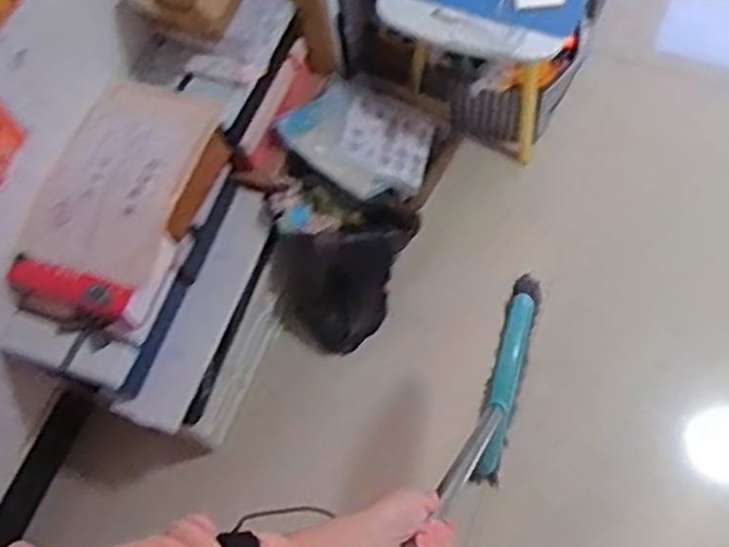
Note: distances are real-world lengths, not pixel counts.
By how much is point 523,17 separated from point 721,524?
1.22m

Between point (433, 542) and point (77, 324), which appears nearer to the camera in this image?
point (433, 542)

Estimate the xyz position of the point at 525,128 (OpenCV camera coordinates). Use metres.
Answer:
(0.359, -0.324, 1.664)

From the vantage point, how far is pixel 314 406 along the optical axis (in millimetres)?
1565

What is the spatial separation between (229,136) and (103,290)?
0.37 m

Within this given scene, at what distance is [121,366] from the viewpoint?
122.5cm

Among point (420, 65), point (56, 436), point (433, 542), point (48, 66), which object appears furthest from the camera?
point (420, 65)

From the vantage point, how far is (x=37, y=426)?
1409 mm

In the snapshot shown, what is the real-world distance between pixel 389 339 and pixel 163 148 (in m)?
0.62

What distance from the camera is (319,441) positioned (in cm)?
156.2

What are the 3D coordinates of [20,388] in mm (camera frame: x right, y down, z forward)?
(-609, 205, 1374)

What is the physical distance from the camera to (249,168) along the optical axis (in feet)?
4.93

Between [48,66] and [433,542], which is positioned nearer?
[433,542]

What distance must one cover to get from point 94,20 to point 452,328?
860 mm

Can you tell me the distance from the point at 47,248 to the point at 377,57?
0.80 meters

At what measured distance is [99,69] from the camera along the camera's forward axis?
1.28m

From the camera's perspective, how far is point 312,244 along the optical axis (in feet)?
4.56

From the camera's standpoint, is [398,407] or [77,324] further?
[398,407]

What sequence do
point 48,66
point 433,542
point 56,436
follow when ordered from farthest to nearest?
point 56,436 > point 48,66 > point 433,542

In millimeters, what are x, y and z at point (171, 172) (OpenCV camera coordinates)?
(-303, -159, 1203)

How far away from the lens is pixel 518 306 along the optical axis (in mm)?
1108

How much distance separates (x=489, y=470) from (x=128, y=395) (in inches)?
24.36

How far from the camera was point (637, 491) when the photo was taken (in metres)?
1.83
